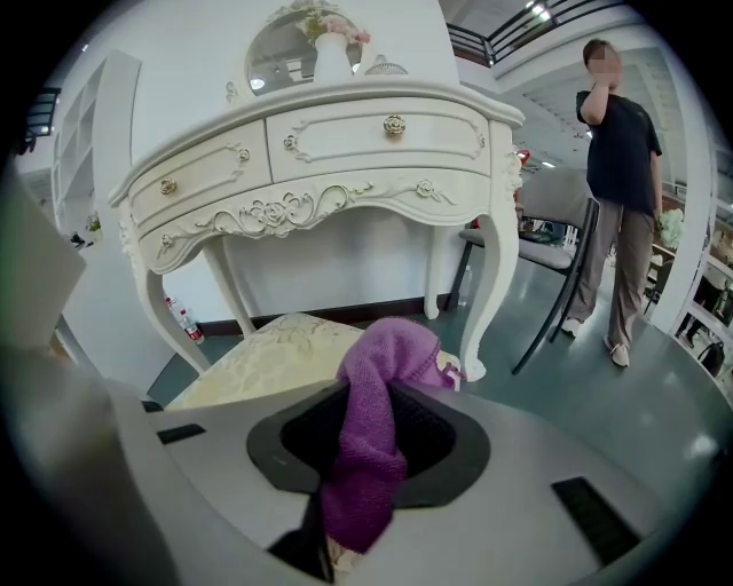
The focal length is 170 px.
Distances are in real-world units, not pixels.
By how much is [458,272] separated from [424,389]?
0.857 metres

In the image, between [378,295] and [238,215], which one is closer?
[238,215]

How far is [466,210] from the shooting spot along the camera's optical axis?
0.869 feet

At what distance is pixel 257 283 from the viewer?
0.735m

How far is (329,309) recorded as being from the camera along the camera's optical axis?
0.849 m

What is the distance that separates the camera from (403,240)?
72.1cm

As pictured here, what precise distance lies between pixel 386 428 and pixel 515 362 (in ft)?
2.530

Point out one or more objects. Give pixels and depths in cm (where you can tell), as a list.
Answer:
- cloth (372, 448): 8.3 cm
- seat (269, 349): 16.6 cm
- standing person (619, 173)
- black chair (550, 258)

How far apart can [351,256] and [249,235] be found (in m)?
0.490

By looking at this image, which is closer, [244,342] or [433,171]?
[244,342]

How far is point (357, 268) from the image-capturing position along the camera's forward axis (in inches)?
30.04

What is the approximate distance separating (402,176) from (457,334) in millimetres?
747

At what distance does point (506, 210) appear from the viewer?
280mm

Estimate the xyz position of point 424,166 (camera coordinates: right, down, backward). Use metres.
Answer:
(0.087, -0.202, -0.230)

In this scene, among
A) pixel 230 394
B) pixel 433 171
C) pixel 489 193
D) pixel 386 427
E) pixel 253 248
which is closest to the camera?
pixel 386 427

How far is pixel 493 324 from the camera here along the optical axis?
0.745 metres

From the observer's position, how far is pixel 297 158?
22.2cm

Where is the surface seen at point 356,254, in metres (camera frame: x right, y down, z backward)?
(-0.053, -0.169, -0.730)
